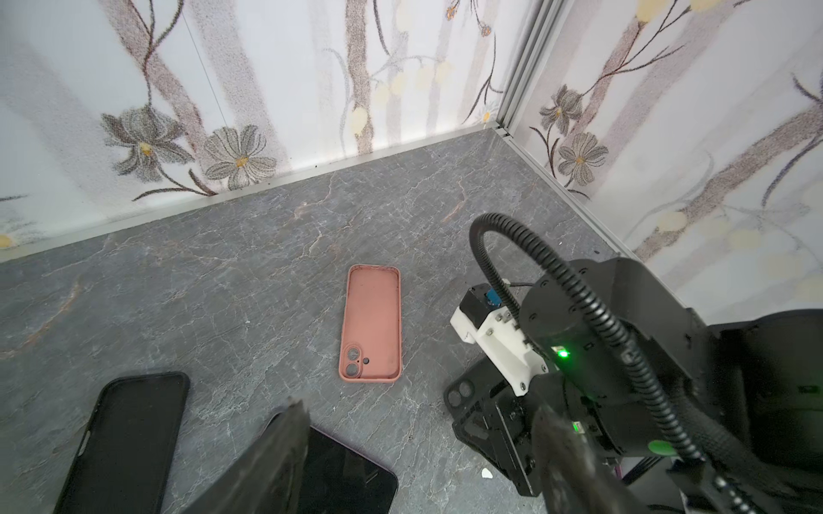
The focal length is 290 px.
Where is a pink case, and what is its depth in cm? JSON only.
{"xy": [372, 322], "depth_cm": 37.9}
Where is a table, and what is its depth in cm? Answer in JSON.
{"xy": [223, 289], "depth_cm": 36.9}
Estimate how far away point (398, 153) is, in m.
0.572
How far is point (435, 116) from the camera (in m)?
0.627
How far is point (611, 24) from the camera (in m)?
0.503
